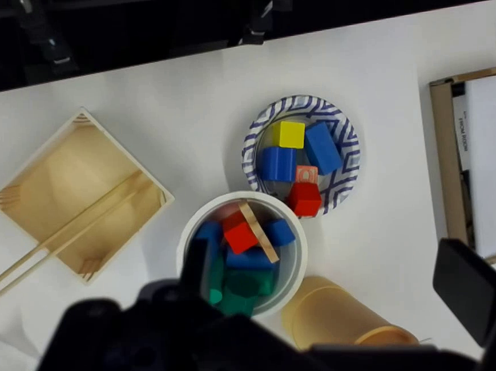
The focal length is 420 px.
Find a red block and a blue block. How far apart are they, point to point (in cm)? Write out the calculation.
Red block: pixel (304, 198), depth ≈ 48.9 cm
Blue block: pixel (322, 151), depth ≈ 51.1 cm
Difference in the image plane ≈ 6.3 cm
Depth difference = 51.1 - 48.9 = 2.2 cm
Total distance = √(difference in the image plane² + depth difference²) = √(6.3² + 2.2²) = 6.7 cm
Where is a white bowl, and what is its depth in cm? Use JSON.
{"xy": [266, 206], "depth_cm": 48.5}
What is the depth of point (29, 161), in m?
0.41
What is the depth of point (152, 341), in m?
0.11
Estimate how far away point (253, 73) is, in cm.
51.7
